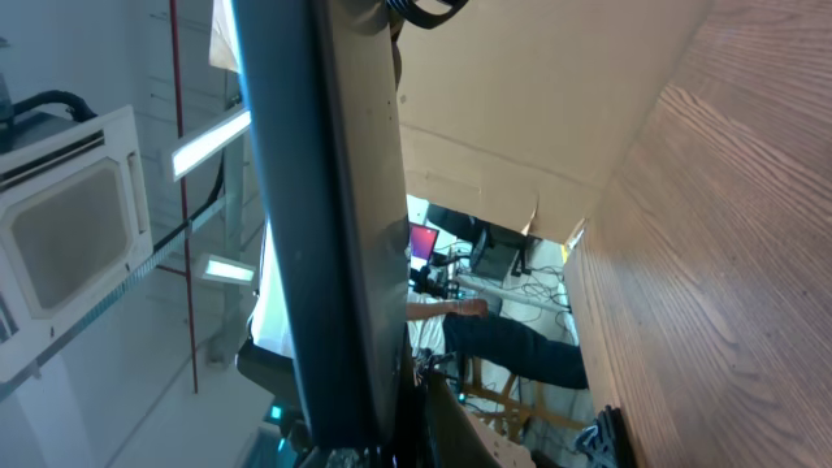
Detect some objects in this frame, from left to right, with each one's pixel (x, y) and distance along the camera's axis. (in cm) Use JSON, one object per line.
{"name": "white ceiling air conditioner", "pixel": [74, 220], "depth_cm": 235.8}
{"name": "cardboard box", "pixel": [519, 116], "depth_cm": 82.9}

